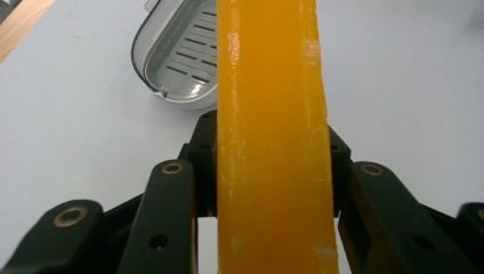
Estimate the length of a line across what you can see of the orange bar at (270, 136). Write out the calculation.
Physical size ≈ 3.4 cm
Endpoints: (217, 139), (329, 134)
Size in the image = √((329 − 217)² + (139 − 134)²) = 112 px
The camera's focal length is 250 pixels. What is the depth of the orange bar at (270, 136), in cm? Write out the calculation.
Distance = focal length × physical size / size in the image = 250 × 3.4 / 112 = 7.6 cm
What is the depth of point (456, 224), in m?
0.063
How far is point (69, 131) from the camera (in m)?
0.248
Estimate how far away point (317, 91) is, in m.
0.076
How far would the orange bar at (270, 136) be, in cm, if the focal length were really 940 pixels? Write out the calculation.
Distance = focal length × physical size / size in the image = 940 × 3.4 / 112 = 28.5 cm
